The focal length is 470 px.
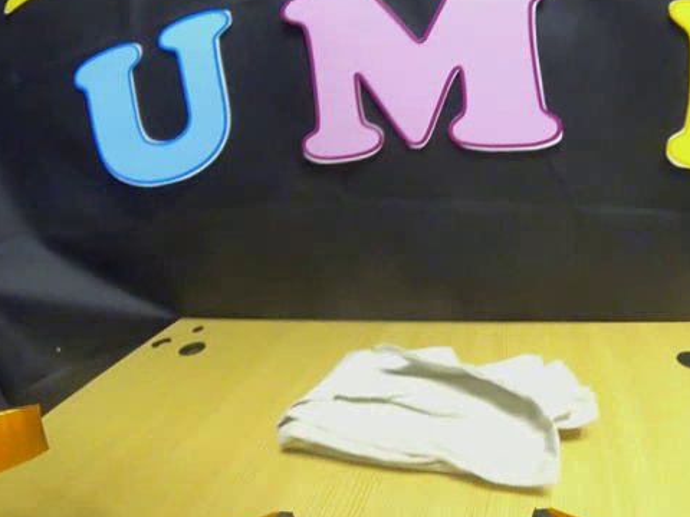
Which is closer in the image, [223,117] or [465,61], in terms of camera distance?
[465,61]

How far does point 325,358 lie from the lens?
705mm

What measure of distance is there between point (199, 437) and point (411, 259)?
0.440 metres

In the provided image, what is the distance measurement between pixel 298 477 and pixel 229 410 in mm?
188

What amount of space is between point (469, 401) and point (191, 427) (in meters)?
0.370

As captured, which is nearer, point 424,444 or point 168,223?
point 424,444

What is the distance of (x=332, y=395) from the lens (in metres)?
0.556

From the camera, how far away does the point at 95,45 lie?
720mm

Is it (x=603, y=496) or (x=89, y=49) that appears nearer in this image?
(x=603, y=496)

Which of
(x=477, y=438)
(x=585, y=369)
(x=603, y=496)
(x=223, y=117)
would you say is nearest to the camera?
(x=603, y=496)

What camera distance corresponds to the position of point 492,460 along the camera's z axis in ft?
1.342

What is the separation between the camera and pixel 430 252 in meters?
0.712

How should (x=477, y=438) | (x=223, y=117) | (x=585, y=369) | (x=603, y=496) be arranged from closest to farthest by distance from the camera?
(x=603, y=496), (x=477, y=438), (x=585, y=369), (x=223, y=117)

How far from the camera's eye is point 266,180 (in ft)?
2.408

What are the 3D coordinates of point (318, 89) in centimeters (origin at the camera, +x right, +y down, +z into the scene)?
(-4.6, -28.4, 64.1)

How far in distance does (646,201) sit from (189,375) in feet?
2.542

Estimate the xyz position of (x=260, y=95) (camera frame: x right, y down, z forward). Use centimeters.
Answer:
(-13.5, -28.9, 66.9)

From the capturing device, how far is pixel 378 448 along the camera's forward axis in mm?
457

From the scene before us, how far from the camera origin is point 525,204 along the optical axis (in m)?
0.628

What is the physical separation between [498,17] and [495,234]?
1.204 feet

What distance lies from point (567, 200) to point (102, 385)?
0.835 metres

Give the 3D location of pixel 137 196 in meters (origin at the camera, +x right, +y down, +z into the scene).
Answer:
(-0.403, -0.148, 0.824)

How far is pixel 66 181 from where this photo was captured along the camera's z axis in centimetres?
86.0
